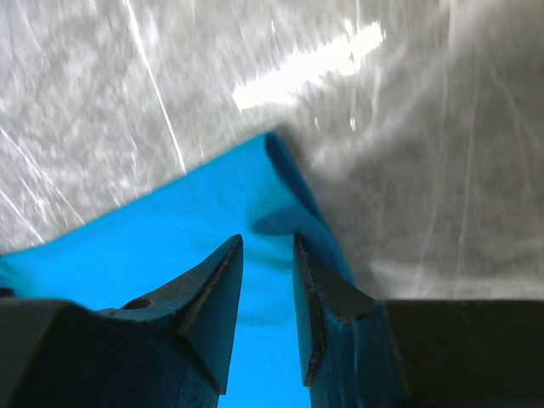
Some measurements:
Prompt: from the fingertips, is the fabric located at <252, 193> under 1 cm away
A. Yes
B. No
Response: B.

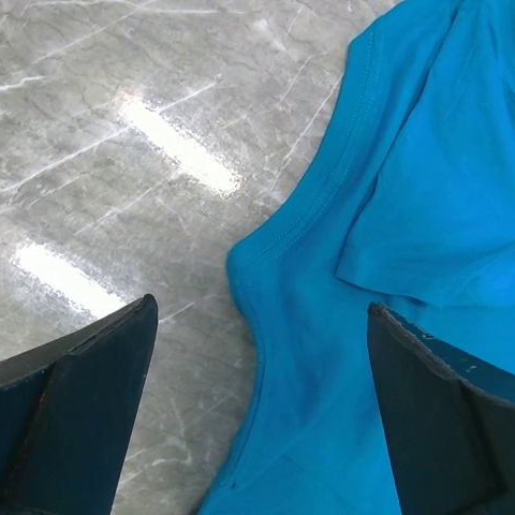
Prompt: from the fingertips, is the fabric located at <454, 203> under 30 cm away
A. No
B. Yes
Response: B.

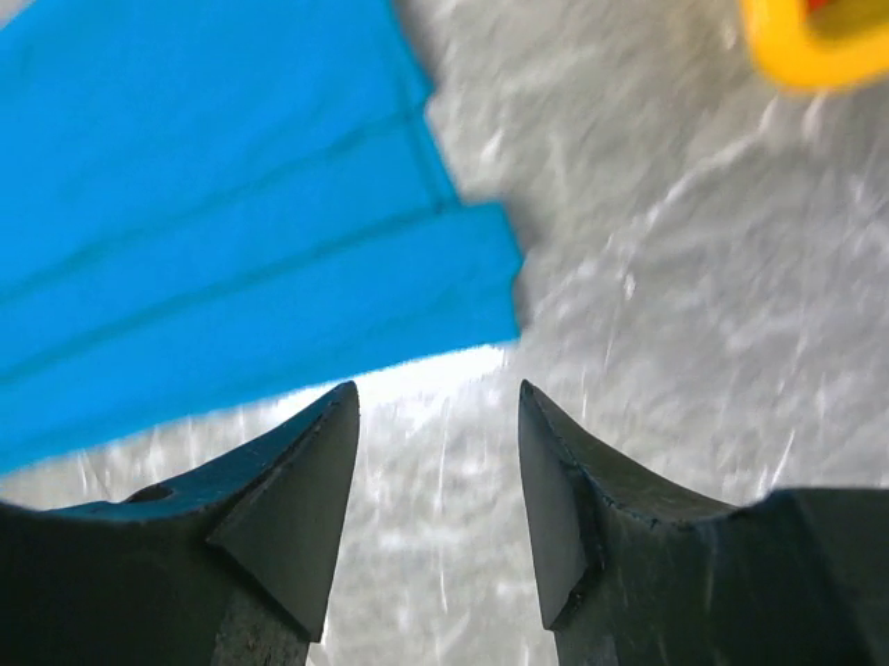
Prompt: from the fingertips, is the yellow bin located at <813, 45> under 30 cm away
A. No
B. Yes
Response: B.

